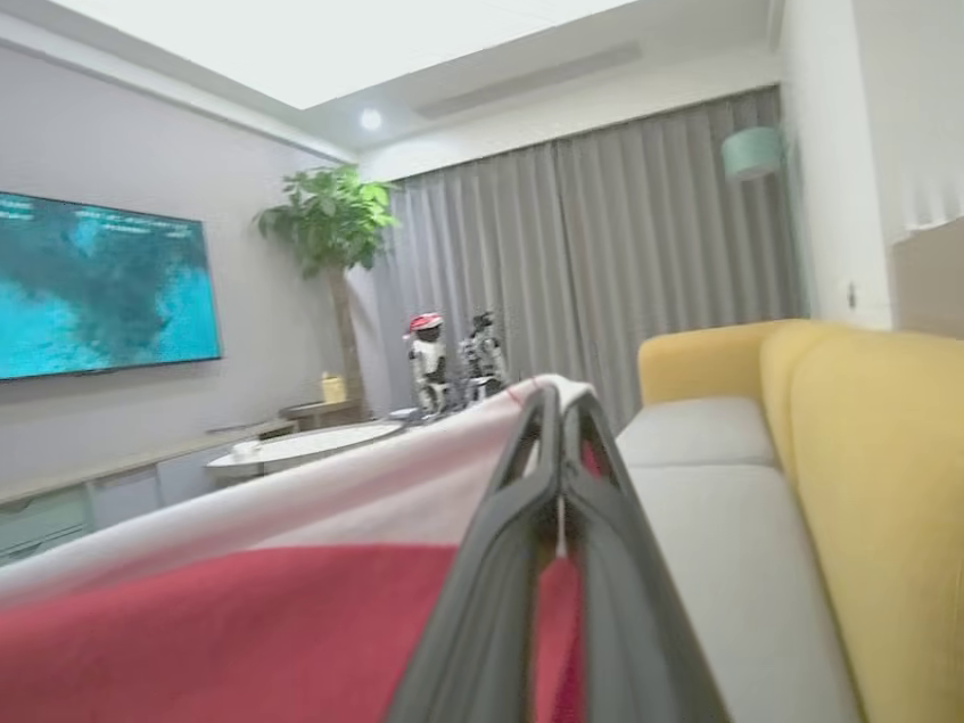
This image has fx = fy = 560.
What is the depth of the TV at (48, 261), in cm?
222.4
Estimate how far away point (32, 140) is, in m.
2.181
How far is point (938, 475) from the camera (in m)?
0.417
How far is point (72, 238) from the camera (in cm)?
224.5
